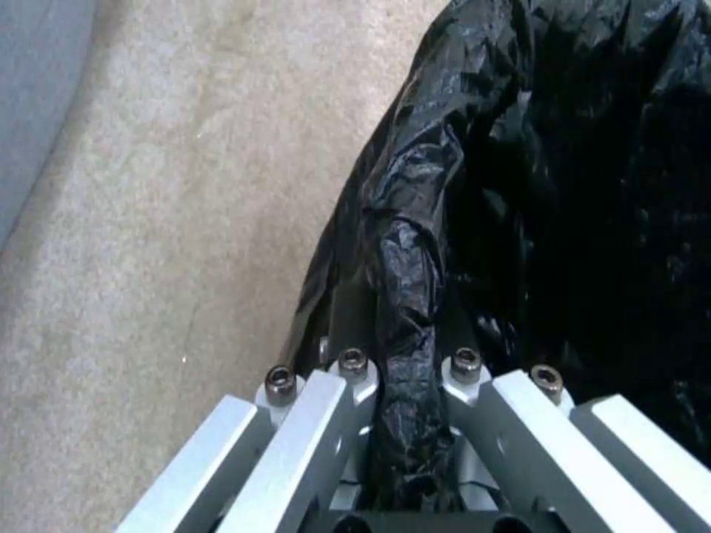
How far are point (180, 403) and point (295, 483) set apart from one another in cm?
31.6

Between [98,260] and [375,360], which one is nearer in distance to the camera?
[375,360]

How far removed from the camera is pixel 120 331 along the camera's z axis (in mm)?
341

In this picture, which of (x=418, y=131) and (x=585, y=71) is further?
(x=585, y=71)

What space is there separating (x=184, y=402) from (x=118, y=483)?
0.222 feet

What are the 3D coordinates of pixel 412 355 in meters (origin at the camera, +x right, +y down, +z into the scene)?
(0.014, 0.017, 0.094)

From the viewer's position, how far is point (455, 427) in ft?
0.300

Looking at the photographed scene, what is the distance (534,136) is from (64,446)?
15.45 inches

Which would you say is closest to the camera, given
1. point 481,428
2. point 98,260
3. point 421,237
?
point 481,428

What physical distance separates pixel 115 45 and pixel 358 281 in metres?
0.479

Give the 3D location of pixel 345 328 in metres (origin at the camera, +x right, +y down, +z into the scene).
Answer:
(-0.003, 0.012, 0.102)

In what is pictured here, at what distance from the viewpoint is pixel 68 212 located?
36.3 cm

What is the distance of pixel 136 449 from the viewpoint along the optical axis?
1.037ft

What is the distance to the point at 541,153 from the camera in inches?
7.25

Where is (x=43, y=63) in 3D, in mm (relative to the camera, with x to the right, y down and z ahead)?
(-297, -146, 343)

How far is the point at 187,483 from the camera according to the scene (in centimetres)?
6.7

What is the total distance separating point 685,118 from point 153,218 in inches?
16.56

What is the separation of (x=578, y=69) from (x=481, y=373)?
0.132 metres

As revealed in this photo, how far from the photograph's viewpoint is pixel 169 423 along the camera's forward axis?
32.8cm

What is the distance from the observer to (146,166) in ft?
1.302

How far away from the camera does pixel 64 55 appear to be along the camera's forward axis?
373 mm

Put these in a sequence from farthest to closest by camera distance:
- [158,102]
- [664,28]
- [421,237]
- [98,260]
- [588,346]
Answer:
[158,102], [98,260], [588,346], [664,28], [421,237]
